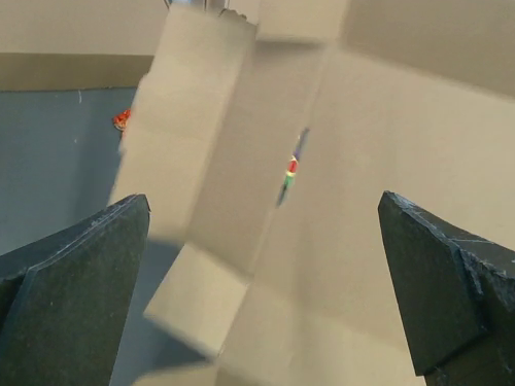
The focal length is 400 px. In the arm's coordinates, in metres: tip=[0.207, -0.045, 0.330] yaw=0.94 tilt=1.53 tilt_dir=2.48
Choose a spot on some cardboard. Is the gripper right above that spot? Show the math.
Cardboard: at (44, 14)
Going straight down, the gripper lands at: (73, 350)
Gap right in the image ≈ -0.136 m
Gap up in the image ≈ 0.320 m
Image right, in the arm's axes = (cos(yaw), sin(yaw)) = (cos(0.94), sin(0.94)) = (0.590, 0.808)
Image up, in the arm's axes = (-sin(yaw), cos(yaw)) = (-0.808, 0.590)
Move = gap right × image right + gap up × image up = -0.136 × (0.590, 0.808) + 0.320 × (-0.808, 0.590) = (-0.339, 0.079) m
New position = tip + move = (0.207, -0.045) + (-0.339, 0.079) = (-0.132, 0.034) m
Distance to move = √((-0.339)² + 0.079²) = 0.348 m
Lined up (within 0.02 m)? 0.348 ≥ 0.02, so no
